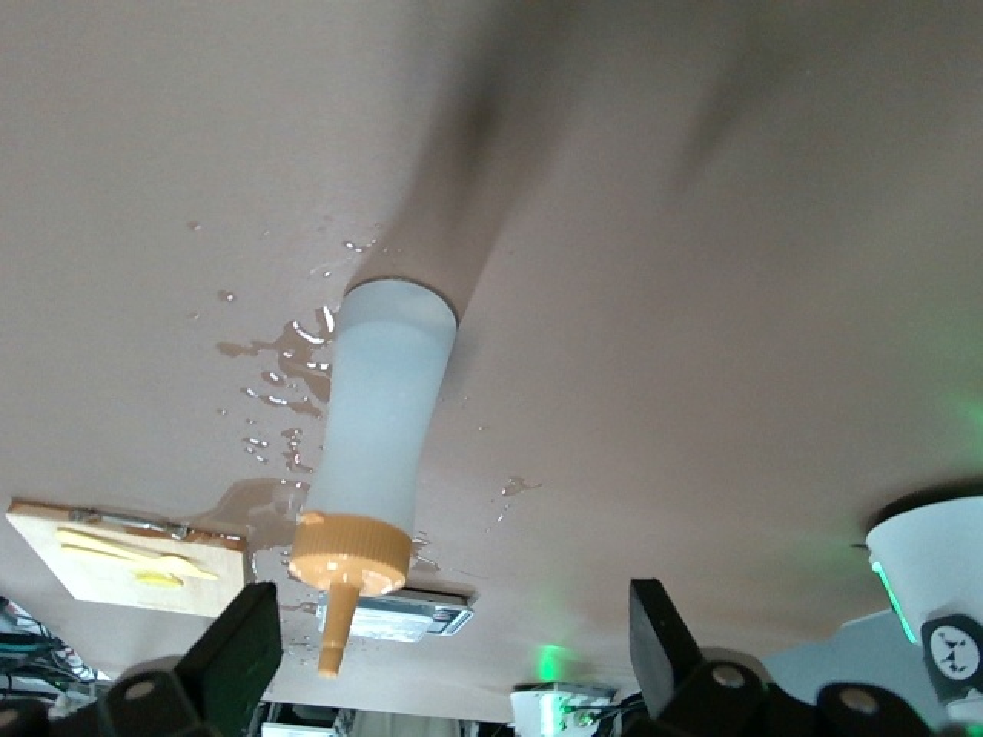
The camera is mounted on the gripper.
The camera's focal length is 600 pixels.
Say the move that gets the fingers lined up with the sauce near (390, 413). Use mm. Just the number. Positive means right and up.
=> -40, 23
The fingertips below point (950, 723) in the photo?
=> no
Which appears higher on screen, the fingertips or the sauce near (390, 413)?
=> the sauce near (390, 413)
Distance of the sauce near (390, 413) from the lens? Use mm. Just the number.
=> 298
